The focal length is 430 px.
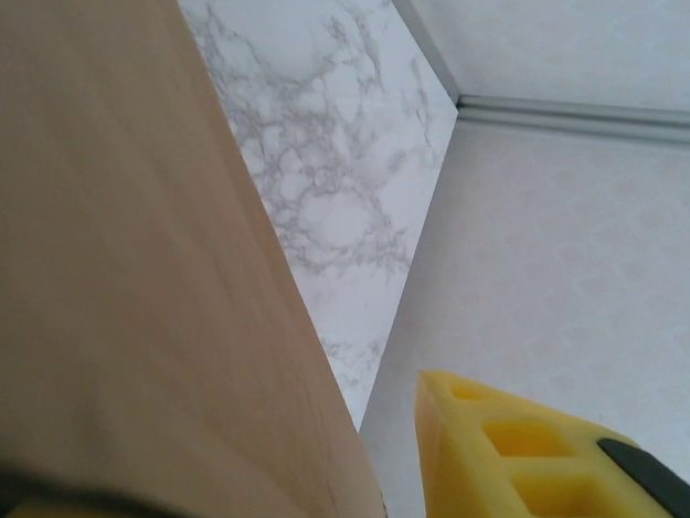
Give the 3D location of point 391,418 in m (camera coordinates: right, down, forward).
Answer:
(0.070, 0.238, 0.649)

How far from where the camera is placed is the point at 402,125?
0.480m

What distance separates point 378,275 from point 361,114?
20.2 cm

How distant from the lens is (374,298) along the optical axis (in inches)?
21.28

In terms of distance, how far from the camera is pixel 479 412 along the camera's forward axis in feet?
0.236

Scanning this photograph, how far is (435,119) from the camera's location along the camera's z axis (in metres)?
0.551

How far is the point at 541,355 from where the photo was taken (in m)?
0.567

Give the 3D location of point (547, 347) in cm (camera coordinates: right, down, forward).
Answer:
(26.5, 11.6, 56.5)

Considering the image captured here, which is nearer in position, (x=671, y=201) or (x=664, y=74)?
(x=664, y=74)

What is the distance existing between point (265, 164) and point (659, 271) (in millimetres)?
488

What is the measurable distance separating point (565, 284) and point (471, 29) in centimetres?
33.6

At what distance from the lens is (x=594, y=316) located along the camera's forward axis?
54.4cm

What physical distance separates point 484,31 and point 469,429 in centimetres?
50.8

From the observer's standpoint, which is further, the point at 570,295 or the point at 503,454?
the point at 570,295

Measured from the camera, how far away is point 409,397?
64.1 centimetres

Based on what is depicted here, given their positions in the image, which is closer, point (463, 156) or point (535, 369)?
point (535, 369)

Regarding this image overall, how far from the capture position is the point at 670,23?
37.3 cm

